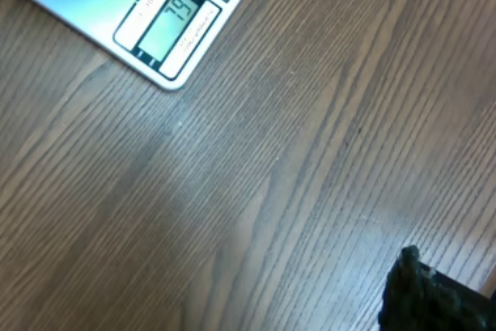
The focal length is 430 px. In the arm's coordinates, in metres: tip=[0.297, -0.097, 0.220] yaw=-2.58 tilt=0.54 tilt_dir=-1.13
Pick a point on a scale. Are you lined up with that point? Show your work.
Scale: at (149, 1)
Where the gripper would land: (167, 195)
Gap right in the picture ≈ -0.015 m
Gap up in the picture ≈ 0.142 m
Picture right, in the arm's axes = (cos(yaw), sin(yaw)) = (cos(-2.58), sin(-2.58)) = (-0.846, -0.533)
Picture up, in the arm's axes = (-sin(yaw), cos(yaw)) = (0.533, -0.846)
Move = gap right × picture right + gap up × picture up = -0.015 × (-0.846, -0.533) + 0.142 × (0.533, -0.846) = (0.088, -0.112) m
Target = tip + move = (0.297, -0.097) + (0.088, -0.112) = (0.385, -0.209) m
Length of the move = √(0.088² + (-0.112)²) = 0.142 m
Lined up (within 0.02 m)? 0.142 ≥ 0.02, so no
